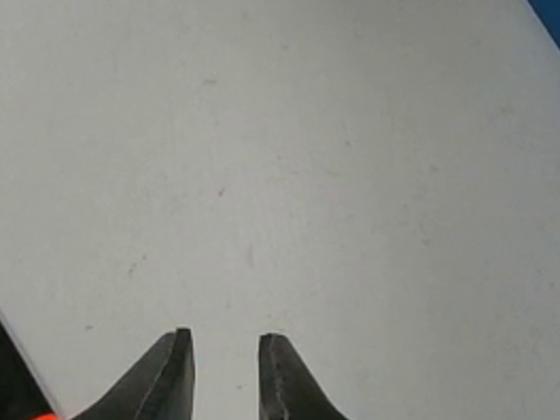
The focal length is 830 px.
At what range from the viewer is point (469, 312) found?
1.213ft

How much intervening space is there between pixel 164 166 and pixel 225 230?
4.7 cm

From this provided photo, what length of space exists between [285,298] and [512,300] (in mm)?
102

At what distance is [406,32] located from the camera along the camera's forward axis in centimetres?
45.1

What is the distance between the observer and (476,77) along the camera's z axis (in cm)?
43.7

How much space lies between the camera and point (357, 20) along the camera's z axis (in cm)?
45.6

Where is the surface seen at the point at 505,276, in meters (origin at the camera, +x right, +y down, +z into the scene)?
(0.103, 0.031, 0.379)

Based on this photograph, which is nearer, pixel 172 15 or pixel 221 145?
pixel 221 145

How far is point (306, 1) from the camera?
1.514 ft

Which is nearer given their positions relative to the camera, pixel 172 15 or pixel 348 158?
pixel 348 158

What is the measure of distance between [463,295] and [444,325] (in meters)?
0.02

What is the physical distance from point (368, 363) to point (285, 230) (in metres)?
0.07

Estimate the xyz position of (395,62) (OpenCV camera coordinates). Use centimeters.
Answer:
(6.0, -7.6, 44.1)

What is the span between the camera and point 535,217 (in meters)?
0.40

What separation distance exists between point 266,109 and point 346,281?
10.3 cm

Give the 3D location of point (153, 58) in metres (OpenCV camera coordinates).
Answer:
(-0.066, -0.079, 0.440)

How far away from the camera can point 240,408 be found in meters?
0.34

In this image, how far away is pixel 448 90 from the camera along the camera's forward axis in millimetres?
433

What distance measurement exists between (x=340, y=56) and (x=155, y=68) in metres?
0.10

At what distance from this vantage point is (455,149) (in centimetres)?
41.4
